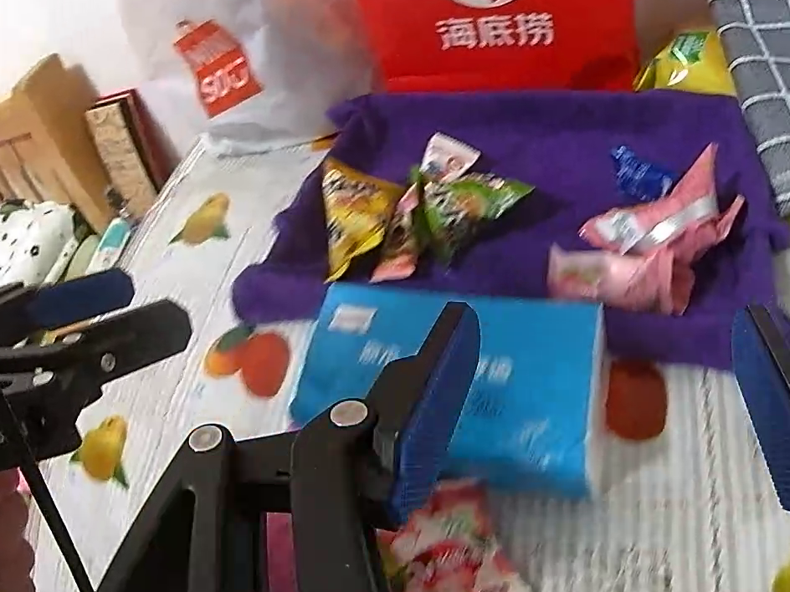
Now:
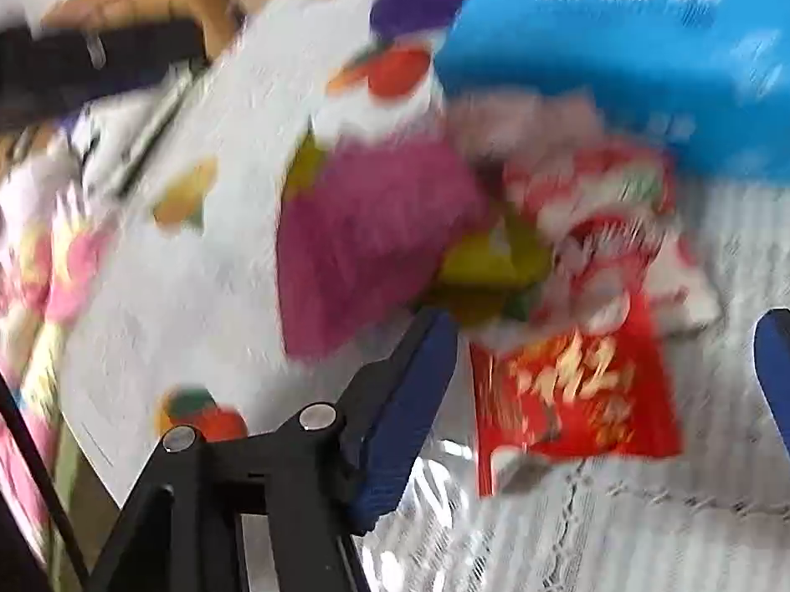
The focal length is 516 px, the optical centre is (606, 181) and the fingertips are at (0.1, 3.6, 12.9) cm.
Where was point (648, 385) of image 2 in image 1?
out of view
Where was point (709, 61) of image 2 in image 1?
[495, 447]
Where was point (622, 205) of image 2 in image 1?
[450, 539]
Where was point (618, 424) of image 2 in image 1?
out of view
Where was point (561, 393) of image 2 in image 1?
out of view
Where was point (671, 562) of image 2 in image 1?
out of view
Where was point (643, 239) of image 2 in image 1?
[469, 556]
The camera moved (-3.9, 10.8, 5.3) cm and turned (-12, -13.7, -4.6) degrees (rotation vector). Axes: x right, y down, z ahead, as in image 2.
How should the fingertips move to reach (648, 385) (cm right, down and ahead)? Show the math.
In image 1: out of view, so can't triangulate
Depth by eye ≈ 14.7 cm
Right of the camera ≈ 1.2 cm
Down from the camera ≈ 6.2 cm
Offset = (right, down, depth) − fingertips = (1.2, 6.2, 14.7) − (0.1, 3.6, 12.9) = (1.1, 2.6, 1.8) cm
Between the fingers? no
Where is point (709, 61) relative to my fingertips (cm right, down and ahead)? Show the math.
In image 1: (495, 447)
Lens distortion: too large to triangulate
Depth by eye ≈ 16.8 cm
Right of the camera = (x − centre x) × depth / focal length = (709 − 606) × 16.8 / 516 = 3.4 cm
Down from the camera = (y − centre y) × depth / focal length = (61 − 181) × 16.8 / 516 = -3.9 cm
Offset = (right, down, depth) − fingertips = (3.4, -3.9, 16.8) − (0.1, 3.6, 12.9) = (3.3, -7.5, 3.9) cm
Between the fingers? no
